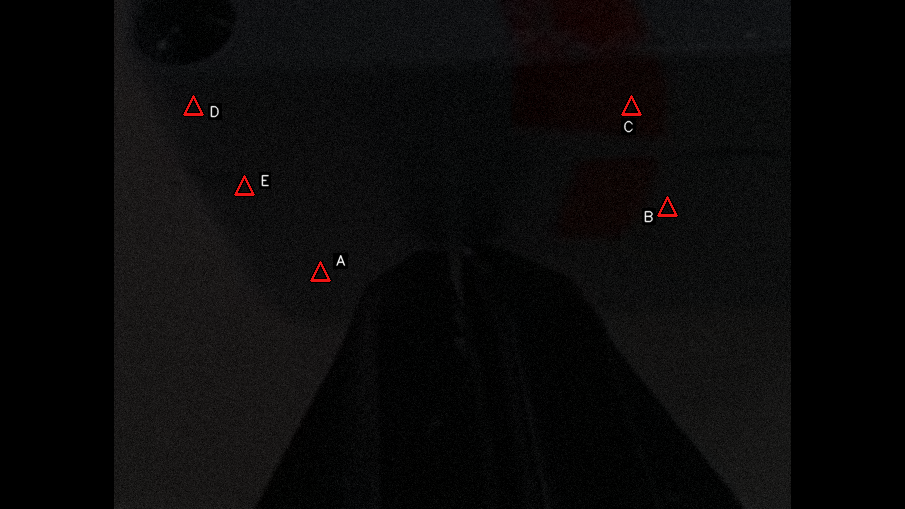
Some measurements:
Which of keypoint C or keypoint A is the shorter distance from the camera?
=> keypoint C
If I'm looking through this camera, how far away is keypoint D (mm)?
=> 77
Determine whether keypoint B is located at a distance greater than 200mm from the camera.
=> no
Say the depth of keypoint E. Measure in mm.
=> 89
